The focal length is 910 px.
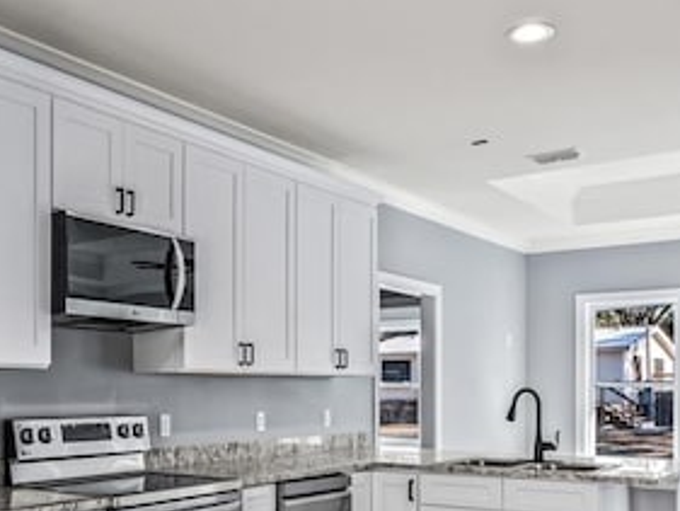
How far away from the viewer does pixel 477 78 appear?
14.3ft

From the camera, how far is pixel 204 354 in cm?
406

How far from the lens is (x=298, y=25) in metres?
3.65

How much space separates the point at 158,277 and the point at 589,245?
5.61 meters

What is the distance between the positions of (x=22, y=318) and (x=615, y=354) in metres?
6.33

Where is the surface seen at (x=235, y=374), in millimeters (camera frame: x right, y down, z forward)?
(-518, 590, 4464)

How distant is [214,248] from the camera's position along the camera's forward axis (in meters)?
4.20

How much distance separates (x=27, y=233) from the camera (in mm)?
3207

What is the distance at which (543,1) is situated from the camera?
355cm

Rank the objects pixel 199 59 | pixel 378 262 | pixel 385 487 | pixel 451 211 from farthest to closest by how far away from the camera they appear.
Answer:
pixel 451 211 → pixel 378 262 → pixel 385 487 → pixel 199 59

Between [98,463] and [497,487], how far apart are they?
1.93m

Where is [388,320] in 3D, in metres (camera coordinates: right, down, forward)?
(0.38, 0.55, 7.59)

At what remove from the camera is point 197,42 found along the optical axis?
3759 millimetres

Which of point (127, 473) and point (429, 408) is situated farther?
point (429, 408)

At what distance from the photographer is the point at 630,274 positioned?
830cm

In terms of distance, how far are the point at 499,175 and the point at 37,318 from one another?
3.76 metres

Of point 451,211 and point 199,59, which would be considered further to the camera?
point 451,211

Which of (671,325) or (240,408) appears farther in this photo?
(671,325)

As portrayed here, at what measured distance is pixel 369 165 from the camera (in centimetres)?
582

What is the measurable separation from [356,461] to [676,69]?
2.33 meters

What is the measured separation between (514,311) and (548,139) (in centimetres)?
328

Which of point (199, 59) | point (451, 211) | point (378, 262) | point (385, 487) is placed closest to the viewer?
point (199, 59)

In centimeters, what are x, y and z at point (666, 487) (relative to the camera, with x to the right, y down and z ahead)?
(149, 108, 433)
